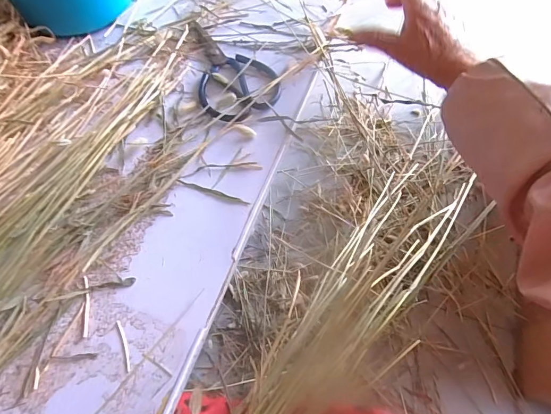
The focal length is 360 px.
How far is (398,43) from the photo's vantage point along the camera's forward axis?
358mm

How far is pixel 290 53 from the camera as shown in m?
0.475

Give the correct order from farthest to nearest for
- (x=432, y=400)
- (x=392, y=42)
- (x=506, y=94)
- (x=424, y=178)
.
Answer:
(x=424, y=178)
(x=432, y=400)
(x=392, y=42)
(x=506, y=94)

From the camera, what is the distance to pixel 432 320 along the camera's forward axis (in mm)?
772

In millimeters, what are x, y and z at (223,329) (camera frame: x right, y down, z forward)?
(-114, 268, 787)

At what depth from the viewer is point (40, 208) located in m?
0.376

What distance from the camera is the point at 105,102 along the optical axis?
44.9 centimetres

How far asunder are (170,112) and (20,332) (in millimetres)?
277

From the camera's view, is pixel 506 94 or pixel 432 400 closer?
pixel 506 94

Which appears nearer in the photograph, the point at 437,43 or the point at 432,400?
the point at 437,43

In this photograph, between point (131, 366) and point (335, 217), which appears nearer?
point (131, 366)

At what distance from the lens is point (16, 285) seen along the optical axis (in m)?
0.348

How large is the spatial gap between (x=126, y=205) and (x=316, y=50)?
11.73 inches

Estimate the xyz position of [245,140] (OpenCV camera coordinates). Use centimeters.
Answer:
(-3.4, -7.7, 41.5)

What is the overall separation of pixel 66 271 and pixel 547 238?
0.409 metres

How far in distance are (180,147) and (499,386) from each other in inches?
30.04

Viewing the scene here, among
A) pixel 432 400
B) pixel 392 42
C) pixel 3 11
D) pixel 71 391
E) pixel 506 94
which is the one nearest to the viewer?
pixel 506 94

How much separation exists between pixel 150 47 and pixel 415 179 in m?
0.692

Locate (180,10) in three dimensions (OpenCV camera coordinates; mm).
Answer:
(-138, -286, 525)

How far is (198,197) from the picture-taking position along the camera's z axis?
38.9 centimetres

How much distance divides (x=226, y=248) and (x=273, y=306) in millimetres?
468

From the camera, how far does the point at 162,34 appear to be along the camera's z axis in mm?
485

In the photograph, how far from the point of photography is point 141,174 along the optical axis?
15.92 inches
